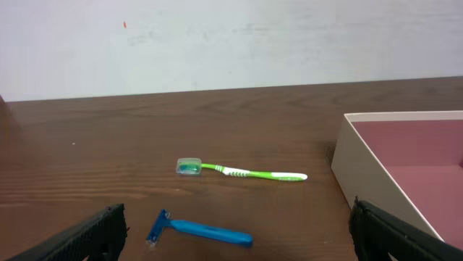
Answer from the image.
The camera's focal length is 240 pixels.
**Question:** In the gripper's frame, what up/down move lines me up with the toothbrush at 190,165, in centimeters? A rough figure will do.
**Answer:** 13 down

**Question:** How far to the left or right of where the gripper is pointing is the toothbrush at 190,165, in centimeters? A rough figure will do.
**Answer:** 6 left

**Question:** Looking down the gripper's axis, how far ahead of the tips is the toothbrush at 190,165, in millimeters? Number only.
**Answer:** 219

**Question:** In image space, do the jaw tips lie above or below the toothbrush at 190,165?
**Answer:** below

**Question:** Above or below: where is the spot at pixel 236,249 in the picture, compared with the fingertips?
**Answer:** below

